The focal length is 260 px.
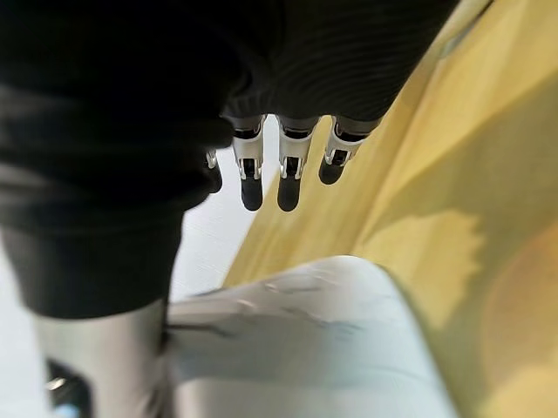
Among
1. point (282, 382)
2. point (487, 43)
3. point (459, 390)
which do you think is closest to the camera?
point (459, 390)

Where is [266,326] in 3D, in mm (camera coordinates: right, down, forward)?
(-2, 37, 89)

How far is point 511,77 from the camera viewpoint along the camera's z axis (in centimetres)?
7.2

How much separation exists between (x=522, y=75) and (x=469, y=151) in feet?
0.070

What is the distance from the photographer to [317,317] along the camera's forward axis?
0.092m

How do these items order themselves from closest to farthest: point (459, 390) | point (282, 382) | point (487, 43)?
1. point (459, 390)
2. point (282, 382)
3. point (487, 43)

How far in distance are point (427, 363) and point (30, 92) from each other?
9.1 centimetres

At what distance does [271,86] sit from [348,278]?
0.242 feet

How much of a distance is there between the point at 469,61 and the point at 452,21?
6.2 cm

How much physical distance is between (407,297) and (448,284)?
2.0 centimetres

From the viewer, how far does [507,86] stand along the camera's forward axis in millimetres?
72

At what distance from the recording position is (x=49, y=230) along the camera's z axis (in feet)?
0.137

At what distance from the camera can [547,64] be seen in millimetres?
59

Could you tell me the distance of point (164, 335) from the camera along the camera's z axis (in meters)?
0.063

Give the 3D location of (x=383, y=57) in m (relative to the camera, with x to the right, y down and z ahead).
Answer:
(0.023, -0.034, 0.056)

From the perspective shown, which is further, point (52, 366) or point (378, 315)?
point (378, 315)

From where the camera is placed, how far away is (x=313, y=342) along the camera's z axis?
0.279ft

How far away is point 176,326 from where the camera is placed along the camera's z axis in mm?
73

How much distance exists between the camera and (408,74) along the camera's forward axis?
64mm

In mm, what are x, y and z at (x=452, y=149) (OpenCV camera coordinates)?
(63, -24, 92)

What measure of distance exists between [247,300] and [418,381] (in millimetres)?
58

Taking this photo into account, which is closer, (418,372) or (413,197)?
(418,372)
